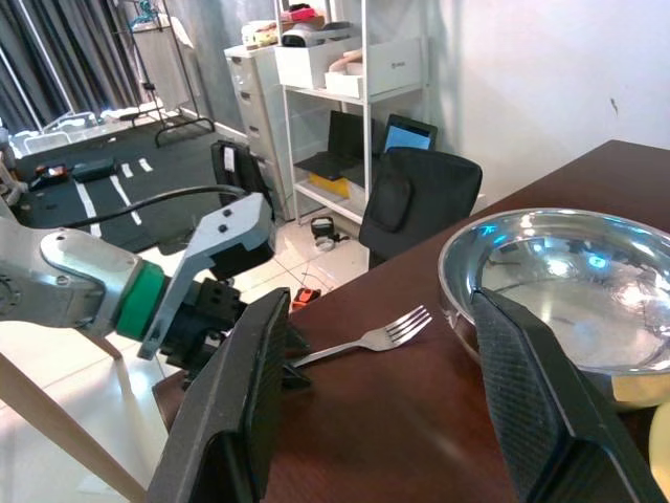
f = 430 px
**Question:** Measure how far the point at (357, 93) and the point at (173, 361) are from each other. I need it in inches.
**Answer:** 44.1 inches

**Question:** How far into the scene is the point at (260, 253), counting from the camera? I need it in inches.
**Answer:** 9.6 inches

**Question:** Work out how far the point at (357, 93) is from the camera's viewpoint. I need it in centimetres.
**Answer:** 124.7 centimetres

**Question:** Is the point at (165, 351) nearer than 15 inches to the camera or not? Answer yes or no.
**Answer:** yes

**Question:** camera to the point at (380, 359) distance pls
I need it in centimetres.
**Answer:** 30.4 centimetres

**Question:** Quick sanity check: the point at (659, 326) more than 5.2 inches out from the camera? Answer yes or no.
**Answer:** yes

